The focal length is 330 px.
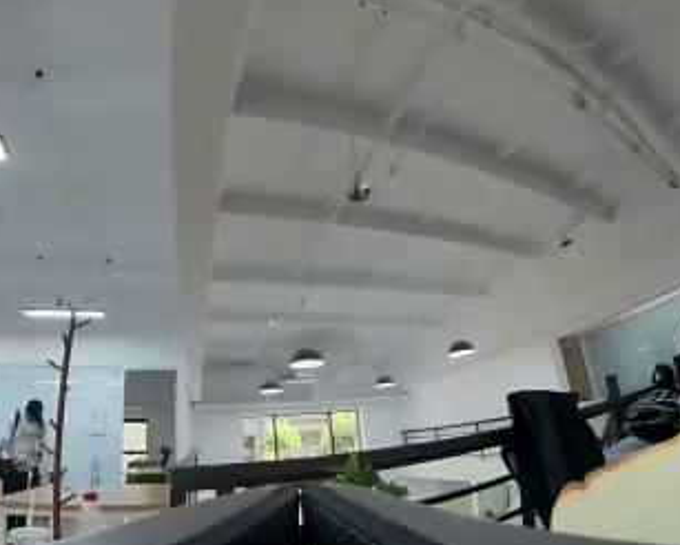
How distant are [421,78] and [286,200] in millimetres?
2032

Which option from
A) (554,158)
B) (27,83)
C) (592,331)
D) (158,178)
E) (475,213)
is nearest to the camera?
(27,83)

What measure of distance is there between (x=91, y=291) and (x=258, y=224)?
10.910 feet

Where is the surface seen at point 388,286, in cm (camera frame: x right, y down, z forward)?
(87.5, 24.8, 601.1)

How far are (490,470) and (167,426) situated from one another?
6.424 m

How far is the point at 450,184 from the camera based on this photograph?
163.49 inches

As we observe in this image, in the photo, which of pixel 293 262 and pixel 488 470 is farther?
pixel 488 470

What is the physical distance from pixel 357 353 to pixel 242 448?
316.9cm

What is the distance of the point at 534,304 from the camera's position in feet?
19.739

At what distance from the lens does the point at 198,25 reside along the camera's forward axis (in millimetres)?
833

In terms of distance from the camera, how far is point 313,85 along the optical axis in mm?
2688

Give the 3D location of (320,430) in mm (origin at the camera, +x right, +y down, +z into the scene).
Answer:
(-364, 3205, 6277)

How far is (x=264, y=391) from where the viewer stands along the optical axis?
618.6cm

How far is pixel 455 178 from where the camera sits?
4048 millimetres

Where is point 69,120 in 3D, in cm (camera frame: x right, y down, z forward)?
(-233.3, -145.7, 237.0)

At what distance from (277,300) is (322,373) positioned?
77.81 inches

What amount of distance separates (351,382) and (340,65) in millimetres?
5912

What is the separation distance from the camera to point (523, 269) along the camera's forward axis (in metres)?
6.365

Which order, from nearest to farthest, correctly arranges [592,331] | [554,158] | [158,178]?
[158,178], [554,158], [592,331]

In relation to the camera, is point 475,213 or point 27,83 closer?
point 27,83

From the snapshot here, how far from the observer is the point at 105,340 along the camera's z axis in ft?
15.963

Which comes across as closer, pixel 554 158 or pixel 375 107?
pixel 375 107

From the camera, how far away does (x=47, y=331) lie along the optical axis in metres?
4.417
